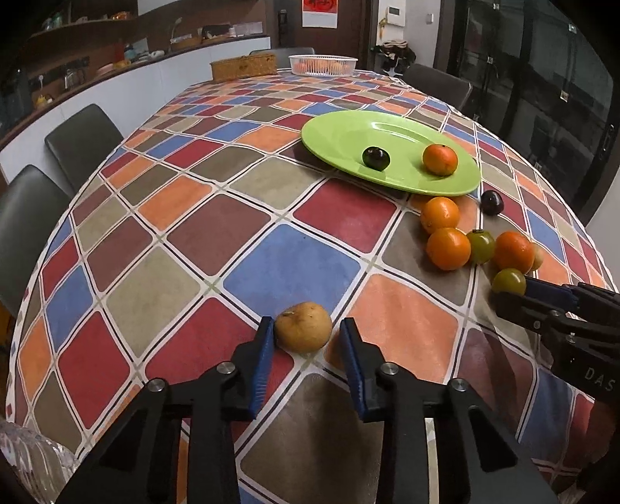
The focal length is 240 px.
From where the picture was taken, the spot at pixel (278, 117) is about 331 mm away.
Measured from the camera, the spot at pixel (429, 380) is 108 mm away.
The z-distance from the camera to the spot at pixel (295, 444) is 91 mm.
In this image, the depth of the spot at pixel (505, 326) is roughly 122 mm.
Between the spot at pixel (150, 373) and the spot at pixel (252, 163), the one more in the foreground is the spot at pixel (150, 373).
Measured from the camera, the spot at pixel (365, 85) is 556 mm away.
